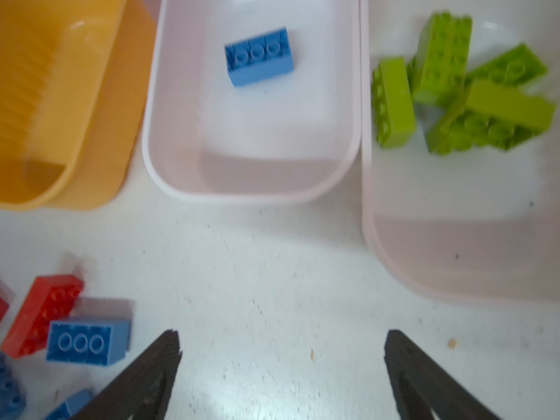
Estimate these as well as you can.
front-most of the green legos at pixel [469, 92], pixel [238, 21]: The green legos at pixel [469, 92].
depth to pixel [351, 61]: 7 inches.
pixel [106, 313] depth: 9 inches.
